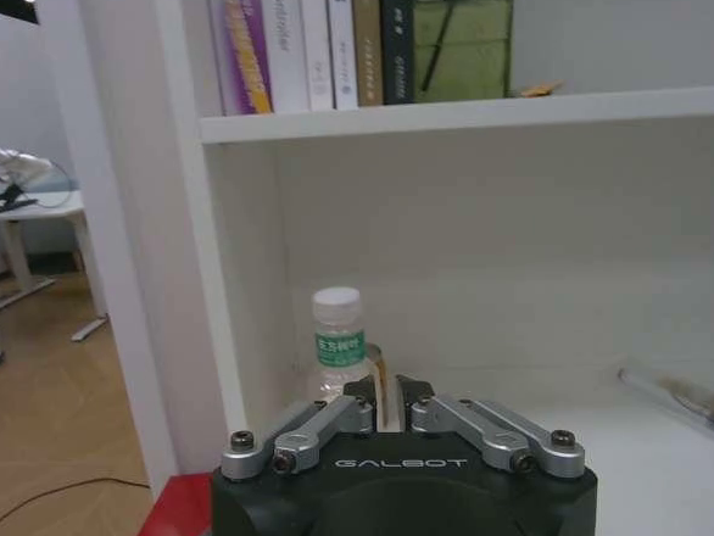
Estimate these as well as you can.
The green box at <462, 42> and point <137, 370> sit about 60 cm from each other.
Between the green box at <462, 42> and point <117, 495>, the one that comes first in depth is the green box at <462, 42>.
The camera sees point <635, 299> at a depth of 62 cm.
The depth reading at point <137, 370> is 69 cm.
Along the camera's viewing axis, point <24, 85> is 415 cm out.
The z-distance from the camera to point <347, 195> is 60 cm.
